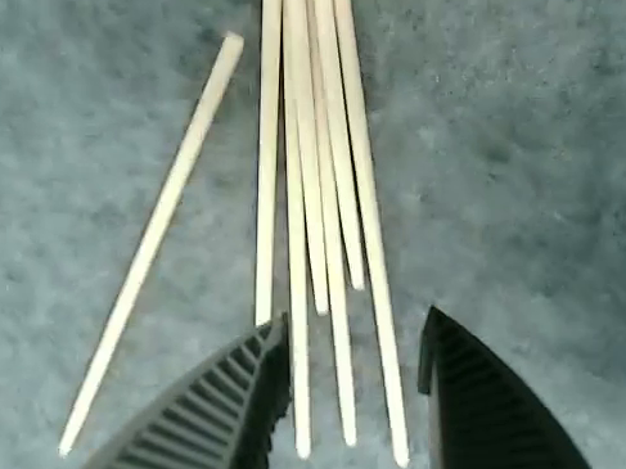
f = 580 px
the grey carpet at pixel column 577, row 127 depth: 170 mm
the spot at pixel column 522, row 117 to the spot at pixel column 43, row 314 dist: 172 mm
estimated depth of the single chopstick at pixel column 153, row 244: 195 mm
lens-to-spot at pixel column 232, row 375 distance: 108 mm
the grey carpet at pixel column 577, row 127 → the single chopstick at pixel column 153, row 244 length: 137 mm
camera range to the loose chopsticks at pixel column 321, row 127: 175 mm
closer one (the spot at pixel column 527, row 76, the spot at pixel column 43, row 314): the spot at pixel column 527, row 76
